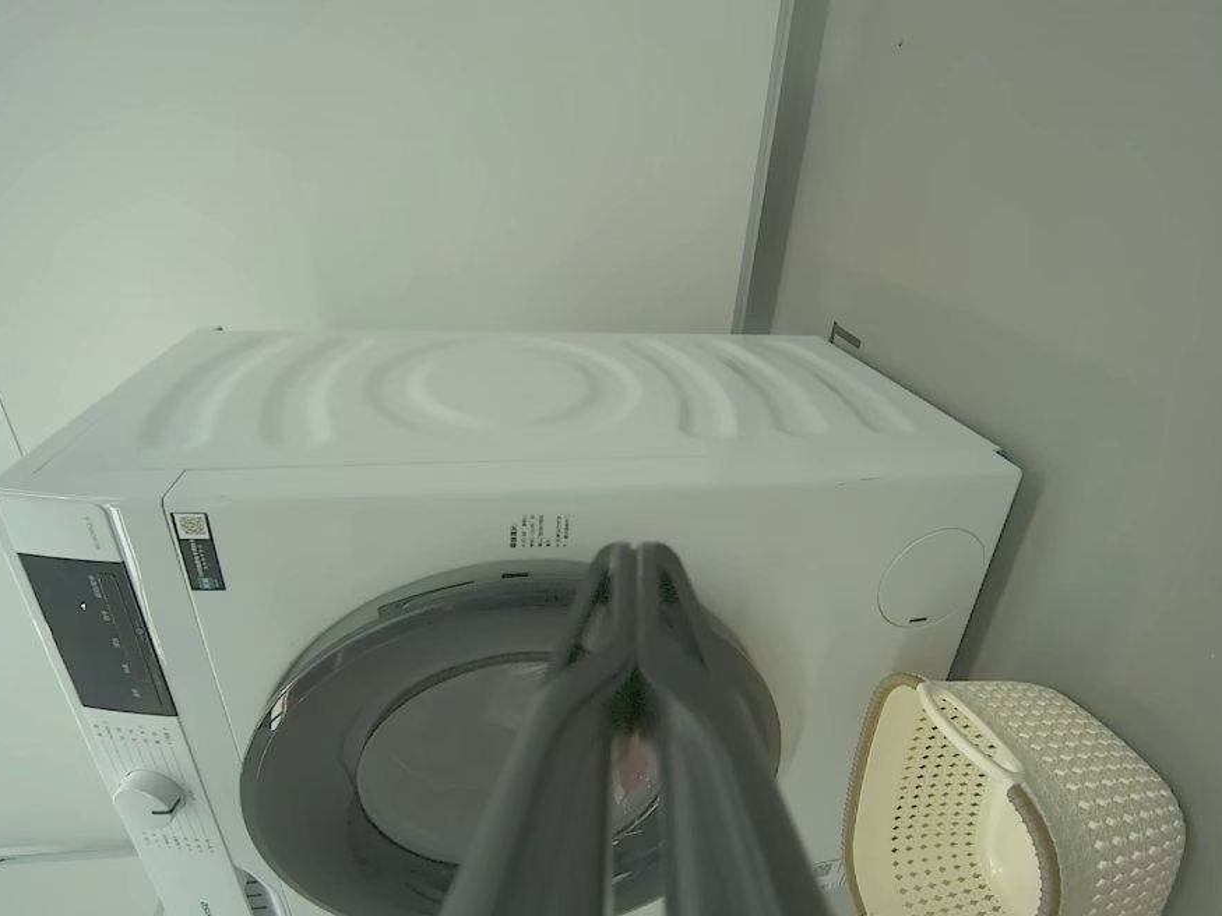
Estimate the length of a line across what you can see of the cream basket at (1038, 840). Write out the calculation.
True size ≈ 26.7 cm
Opposite edges: (847, 840), (1183, 840)
Apparent size = 1183 - 847 = 336 px
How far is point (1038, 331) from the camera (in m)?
0.588
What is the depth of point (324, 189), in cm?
83.8
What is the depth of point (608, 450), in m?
0.532
